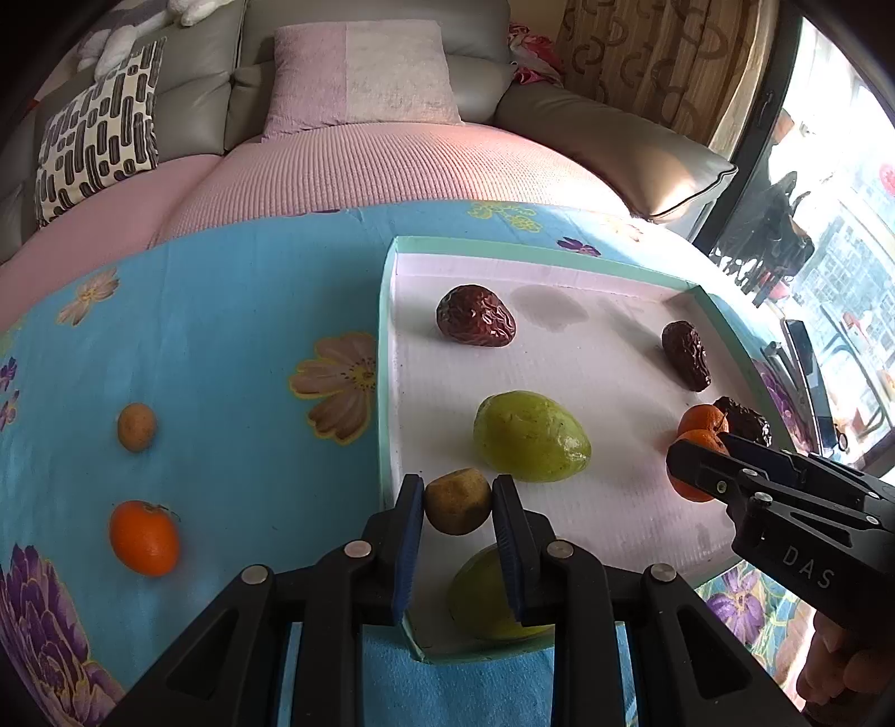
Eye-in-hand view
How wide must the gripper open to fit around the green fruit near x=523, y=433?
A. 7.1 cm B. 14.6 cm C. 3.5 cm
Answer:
C
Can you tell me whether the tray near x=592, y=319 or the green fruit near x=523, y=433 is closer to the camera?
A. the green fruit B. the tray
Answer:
A
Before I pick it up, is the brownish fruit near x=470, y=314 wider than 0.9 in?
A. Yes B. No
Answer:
A
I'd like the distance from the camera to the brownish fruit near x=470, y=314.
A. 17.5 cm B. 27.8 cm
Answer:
A
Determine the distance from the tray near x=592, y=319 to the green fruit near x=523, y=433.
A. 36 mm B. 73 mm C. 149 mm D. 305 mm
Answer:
C
